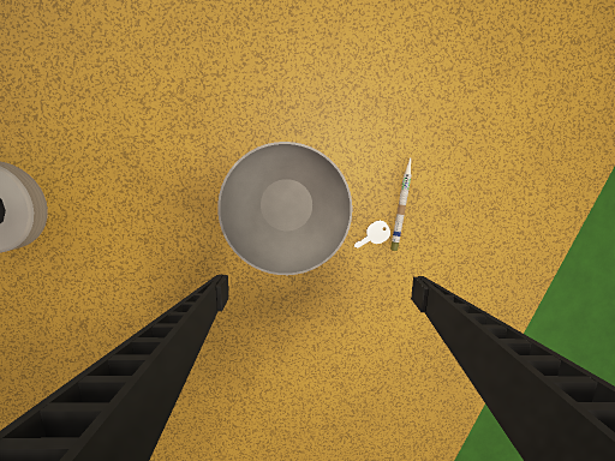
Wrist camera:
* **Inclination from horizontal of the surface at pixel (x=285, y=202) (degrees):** 0
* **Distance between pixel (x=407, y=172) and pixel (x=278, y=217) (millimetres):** 144
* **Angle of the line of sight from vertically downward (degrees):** 11
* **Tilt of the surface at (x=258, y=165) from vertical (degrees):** 34
